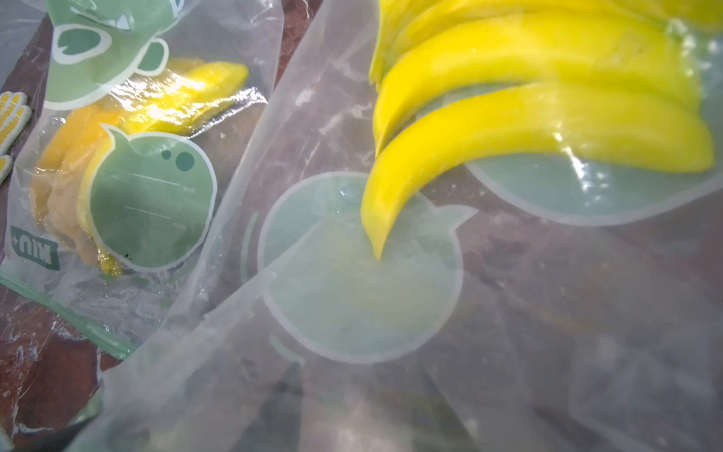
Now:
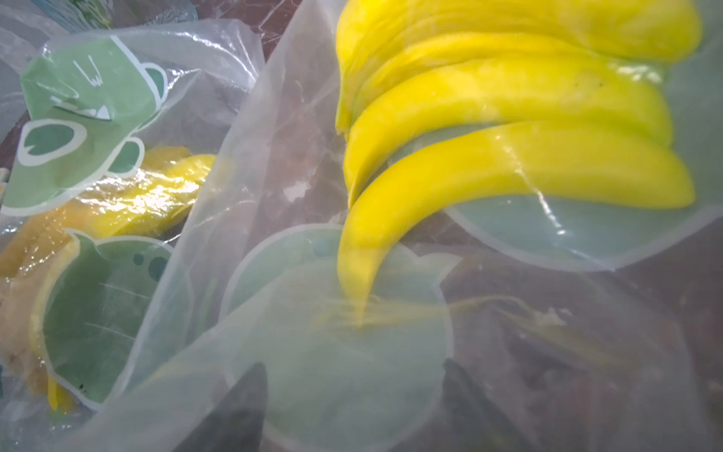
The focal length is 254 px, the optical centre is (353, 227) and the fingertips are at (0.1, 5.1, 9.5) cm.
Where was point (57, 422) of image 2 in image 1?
[110, 283]
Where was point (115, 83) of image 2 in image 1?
out of view
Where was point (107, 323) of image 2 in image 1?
[144, 206]
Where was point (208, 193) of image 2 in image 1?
[227, 95]
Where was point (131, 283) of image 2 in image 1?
[161, 174]
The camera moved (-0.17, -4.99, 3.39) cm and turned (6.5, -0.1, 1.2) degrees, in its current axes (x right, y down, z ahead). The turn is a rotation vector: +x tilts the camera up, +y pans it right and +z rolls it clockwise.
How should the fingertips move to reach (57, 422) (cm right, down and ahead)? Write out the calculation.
In image 1: (110, 283)
Lens distortion: small, but non-square pixels can throw off triangulation
Depth ≈ 17.0 cm
Right of the camera ≈ -19.8 cm
Down from the camera ≈ 12.2 cm
From the fingertips = (right, down, depth) − fingertips = (-19.8, 12.2, 17.0) − (0.1, 5.1, 9.5) = (-19.9, 7.1, 7.5) cm
Between the fingers? no
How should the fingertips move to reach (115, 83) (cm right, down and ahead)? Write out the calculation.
In image 1: out of view, so can't triangulate
Depth ≈ 19.3 cm
Right of the camera ≈ -18.1 cm
Down from the camera ≈ -10.3 cm
From the fingertips = (right, down, depth) − fingertips = (-18.1, -10.3, 19.3) − (0.1, 5.1, 9.5) = (-18.2, -15.4, 9.8) cm
Between the fingers? no
